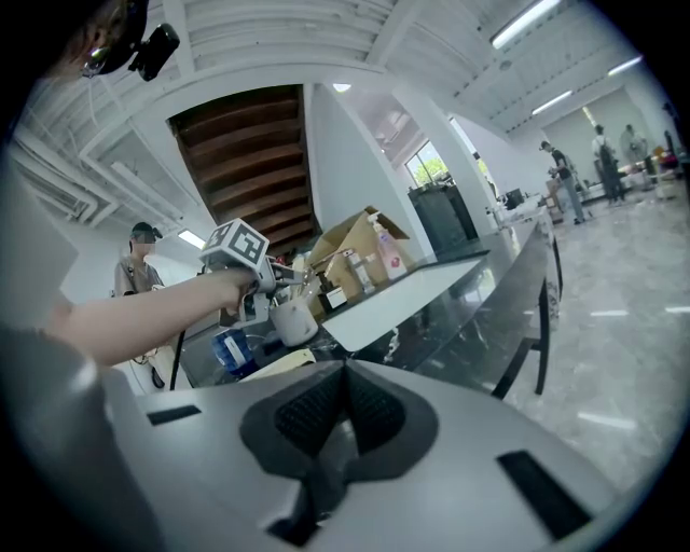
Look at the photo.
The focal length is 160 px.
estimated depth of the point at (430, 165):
151 inches.
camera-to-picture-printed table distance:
No picture-printed table in this image.
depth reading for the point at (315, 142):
59 inches.
